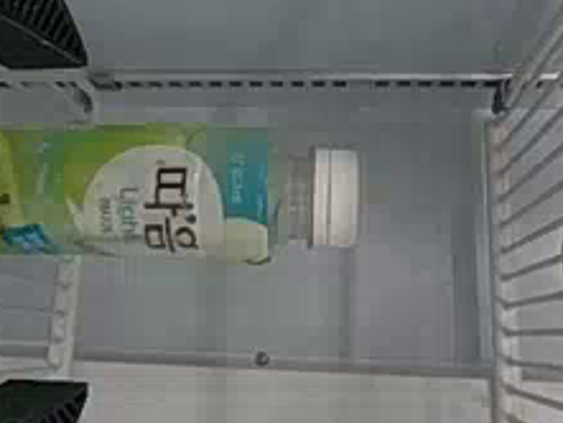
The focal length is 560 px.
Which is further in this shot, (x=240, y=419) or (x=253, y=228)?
(x=240, y=419)

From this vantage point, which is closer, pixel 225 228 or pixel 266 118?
pixel 225 228

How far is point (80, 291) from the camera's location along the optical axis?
0.390 m

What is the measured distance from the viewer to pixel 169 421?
0.353 metres

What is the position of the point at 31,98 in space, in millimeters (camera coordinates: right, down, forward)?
(-152, -69, 339)

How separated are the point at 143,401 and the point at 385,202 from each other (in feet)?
0.688

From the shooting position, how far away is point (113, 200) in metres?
0.209

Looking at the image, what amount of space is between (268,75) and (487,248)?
0.190 meters

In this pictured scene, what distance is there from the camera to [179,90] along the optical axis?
0.391m

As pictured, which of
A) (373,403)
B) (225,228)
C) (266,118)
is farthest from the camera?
(266,118)

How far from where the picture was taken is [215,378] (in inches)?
14.07

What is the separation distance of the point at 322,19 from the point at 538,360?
24.9 centimetres

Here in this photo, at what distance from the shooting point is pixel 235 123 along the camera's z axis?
41.8 cm

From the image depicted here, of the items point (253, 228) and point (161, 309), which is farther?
point (161, 309)

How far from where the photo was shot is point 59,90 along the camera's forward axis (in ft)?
1.179

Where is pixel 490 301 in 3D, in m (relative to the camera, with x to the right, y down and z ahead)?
(0.141, 0.061, 0.372)

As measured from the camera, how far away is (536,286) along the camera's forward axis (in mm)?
357

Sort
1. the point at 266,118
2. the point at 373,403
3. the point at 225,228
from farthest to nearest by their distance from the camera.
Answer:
the point at 266,118 > the point at 373,403 > the point at 225,228

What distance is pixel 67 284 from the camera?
0.365 metres

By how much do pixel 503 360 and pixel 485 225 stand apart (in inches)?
3.76

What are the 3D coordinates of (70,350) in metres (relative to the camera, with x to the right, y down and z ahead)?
(-0.137, 0.090, 0.356)

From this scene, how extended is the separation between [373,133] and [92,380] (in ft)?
0.834
